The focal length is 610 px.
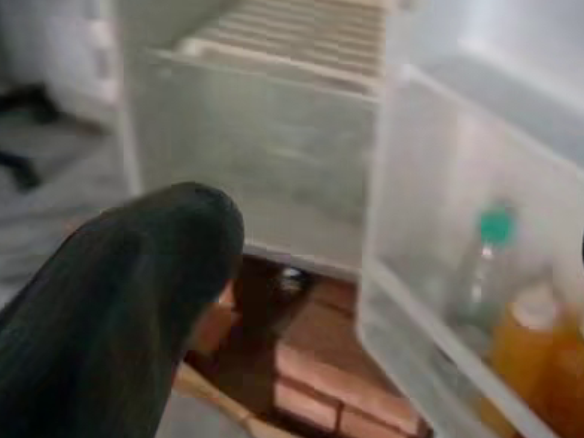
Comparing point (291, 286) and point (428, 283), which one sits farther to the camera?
point (291, 286)

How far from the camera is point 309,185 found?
2.886ft

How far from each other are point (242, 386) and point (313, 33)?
52.0 cm

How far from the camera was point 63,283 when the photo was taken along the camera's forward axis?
0.07 metres

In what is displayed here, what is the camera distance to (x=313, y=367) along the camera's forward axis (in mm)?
775

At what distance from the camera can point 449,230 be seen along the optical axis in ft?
1.92

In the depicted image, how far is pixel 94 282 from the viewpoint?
0.07 meters

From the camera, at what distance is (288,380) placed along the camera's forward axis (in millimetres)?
809

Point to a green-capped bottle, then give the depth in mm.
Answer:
(484, 264), 510 mm

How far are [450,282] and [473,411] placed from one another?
0.390 ft

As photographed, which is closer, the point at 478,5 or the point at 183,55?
the point at 478,5

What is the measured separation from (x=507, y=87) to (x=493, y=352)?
0.23 m

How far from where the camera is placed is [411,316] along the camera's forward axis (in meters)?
0.57

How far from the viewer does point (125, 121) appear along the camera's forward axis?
80.7 cm

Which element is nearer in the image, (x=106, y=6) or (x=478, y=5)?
(x=478, y=5)

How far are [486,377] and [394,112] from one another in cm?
23.3

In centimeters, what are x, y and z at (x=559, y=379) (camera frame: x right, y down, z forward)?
(21.1, 12.7, 46.2)

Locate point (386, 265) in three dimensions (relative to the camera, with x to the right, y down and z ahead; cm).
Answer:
(9.3, 4.6, 59.1)
